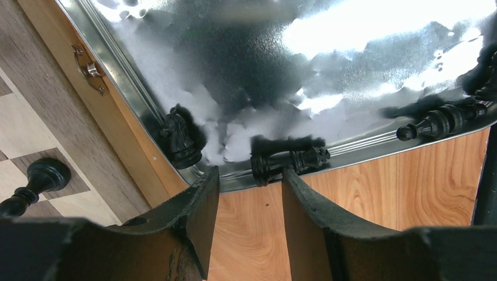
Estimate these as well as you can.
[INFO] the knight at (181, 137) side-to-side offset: Left 39 millimeters
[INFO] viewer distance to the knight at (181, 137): 143 millimeters
